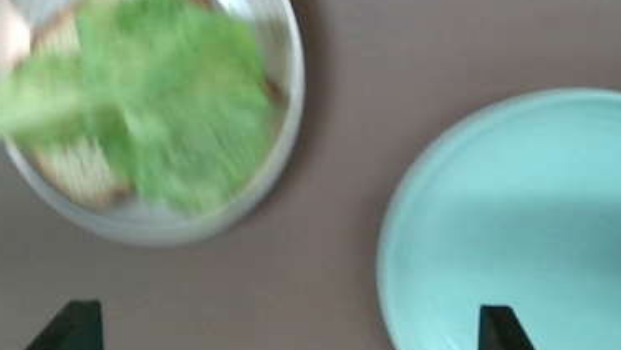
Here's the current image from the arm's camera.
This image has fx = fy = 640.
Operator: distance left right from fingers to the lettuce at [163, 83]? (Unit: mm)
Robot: 78 mm to the left
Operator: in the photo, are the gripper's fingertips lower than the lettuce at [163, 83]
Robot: yes
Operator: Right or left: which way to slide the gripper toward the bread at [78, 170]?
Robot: left
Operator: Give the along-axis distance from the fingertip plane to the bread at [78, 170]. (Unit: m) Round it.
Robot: approx. 0.21 m
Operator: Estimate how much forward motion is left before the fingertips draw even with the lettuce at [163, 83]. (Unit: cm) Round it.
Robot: approx. 17 cm
